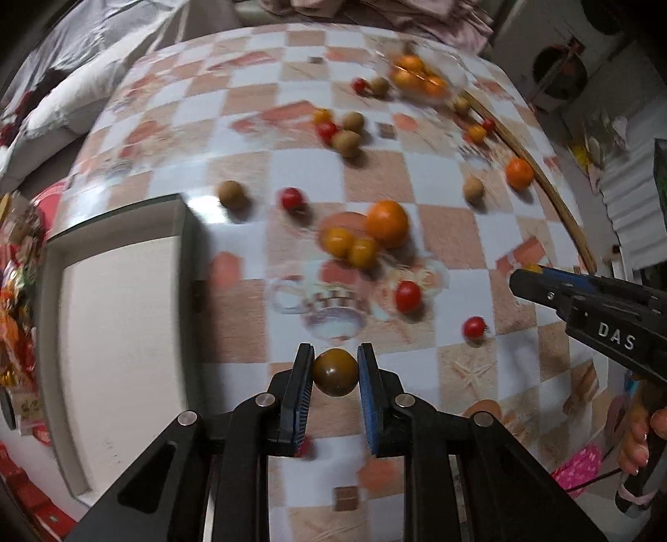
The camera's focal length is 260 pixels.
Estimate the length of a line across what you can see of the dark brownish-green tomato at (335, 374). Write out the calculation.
Actual size: about 2.3 cm
Edges: (335, 347), (335, 397)
Size in the image = 397 - 347 = 50 px
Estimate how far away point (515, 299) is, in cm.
21.3
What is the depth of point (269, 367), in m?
0.180
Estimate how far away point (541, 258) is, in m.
0.228
